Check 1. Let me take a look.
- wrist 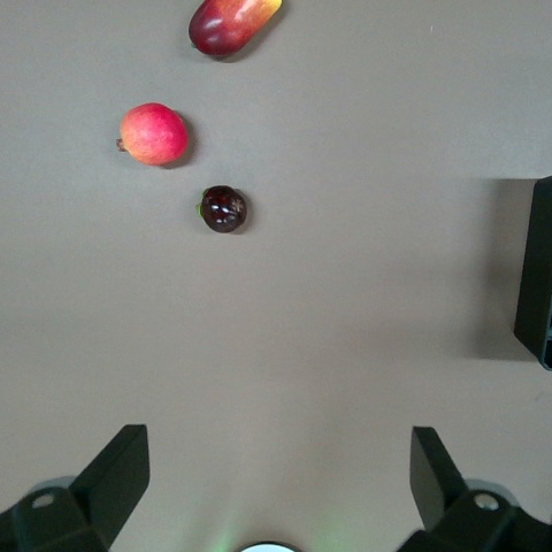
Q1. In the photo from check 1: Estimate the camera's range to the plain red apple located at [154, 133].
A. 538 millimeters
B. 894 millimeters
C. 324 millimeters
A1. A. 538 millimeters

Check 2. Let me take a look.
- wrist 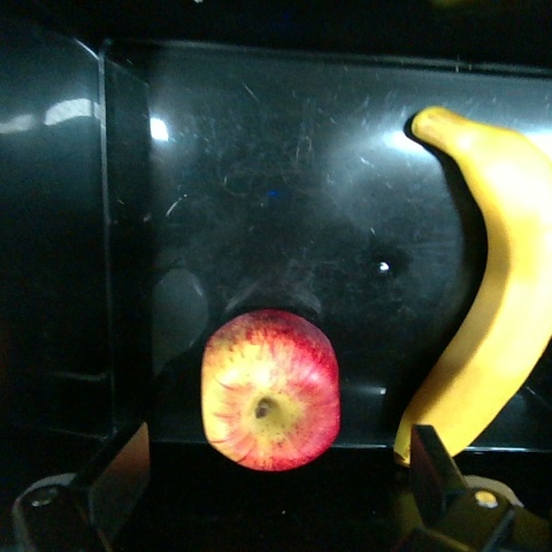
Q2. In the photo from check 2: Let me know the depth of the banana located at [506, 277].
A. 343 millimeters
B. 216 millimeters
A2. B. 216 millimeters

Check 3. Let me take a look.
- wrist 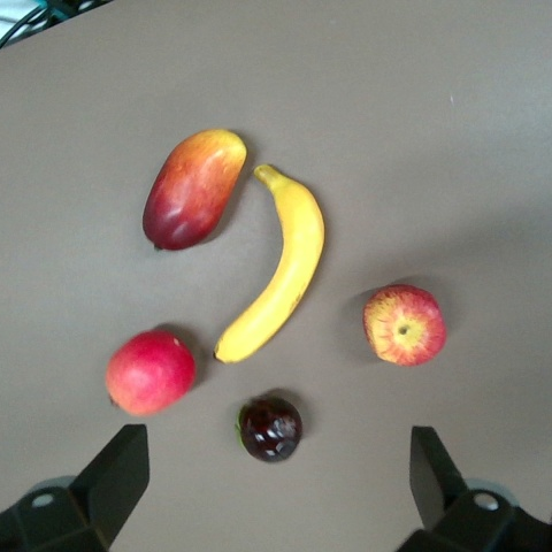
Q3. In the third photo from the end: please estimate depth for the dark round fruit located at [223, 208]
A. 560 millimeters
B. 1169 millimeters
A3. A. 560 millimeters

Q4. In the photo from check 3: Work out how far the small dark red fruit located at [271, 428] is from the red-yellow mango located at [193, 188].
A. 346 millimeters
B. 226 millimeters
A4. B. 226 millimeters

